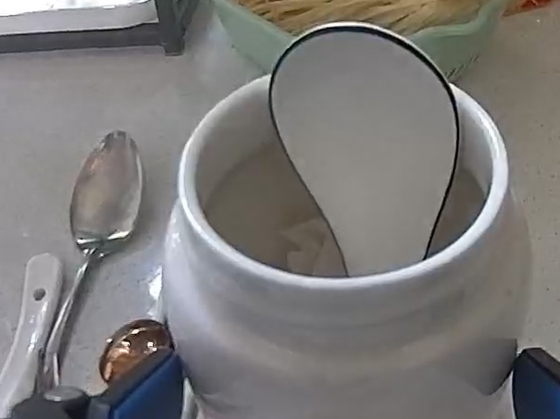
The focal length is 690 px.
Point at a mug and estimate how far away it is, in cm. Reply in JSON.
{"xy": [352, 400], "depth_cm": 11.5}
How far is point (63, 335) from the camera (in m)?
0.255
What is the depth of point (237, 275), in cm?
11.0
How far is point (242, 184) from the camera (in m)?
0.141
